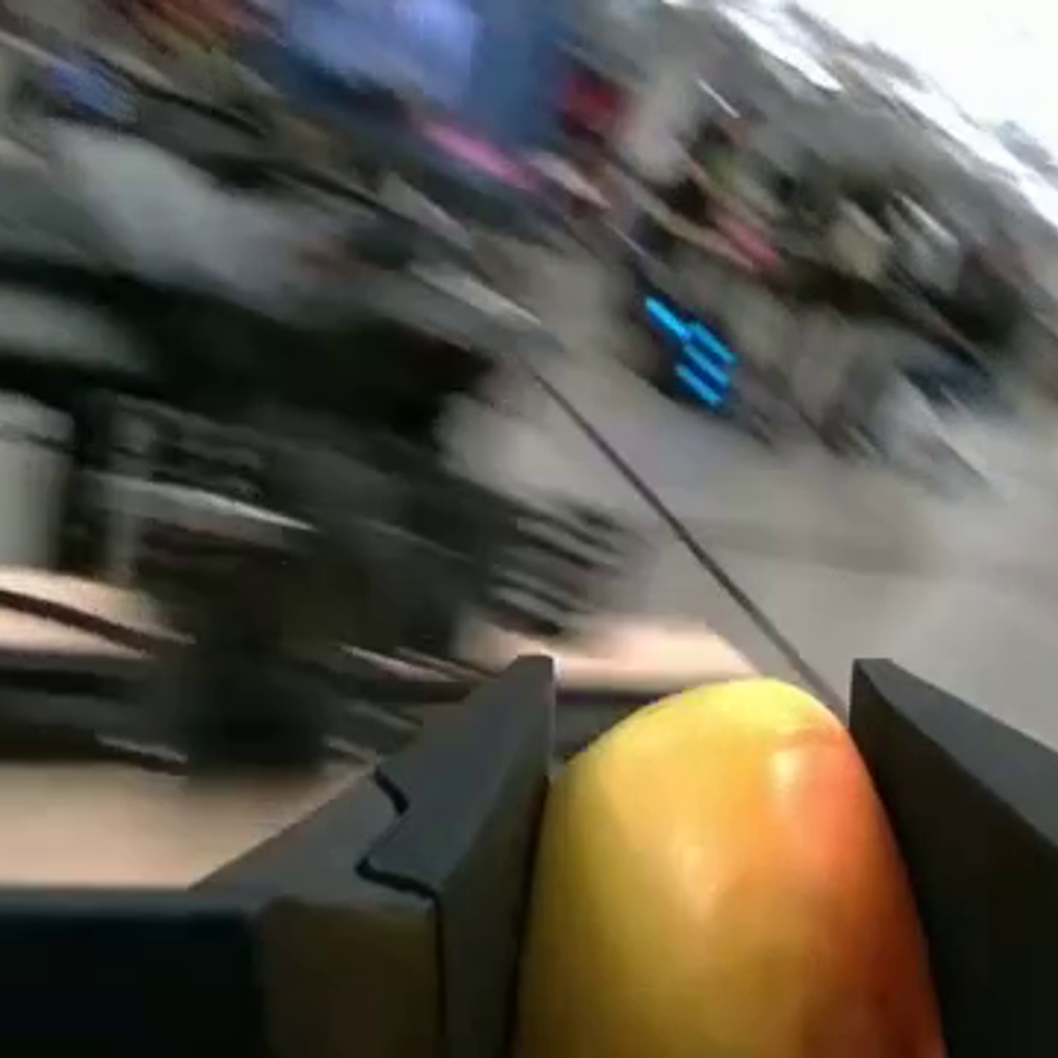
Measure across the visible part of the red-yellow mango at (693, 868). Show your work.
Actual size ≈ 3.2 cm
Opposite edges: (536, 868), (903, 868)
Apparent size = 903 - 536 = 367 px
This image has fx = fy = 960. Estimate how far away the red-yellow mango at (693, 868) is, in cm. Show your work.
Depth = focal length × actual size / apparent size = 960 × 3.2 / 367 = 8.4 cm
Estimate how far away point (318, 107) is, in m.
1.087
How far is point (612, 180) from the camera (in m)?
5.083
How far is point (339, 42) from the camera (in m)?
1.043
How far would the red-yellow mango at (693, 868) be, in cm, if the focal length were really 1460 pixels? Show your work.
Depth = focal length × actual size / apparent size = 1460 × 3.2 / 367 = 12.7 cm
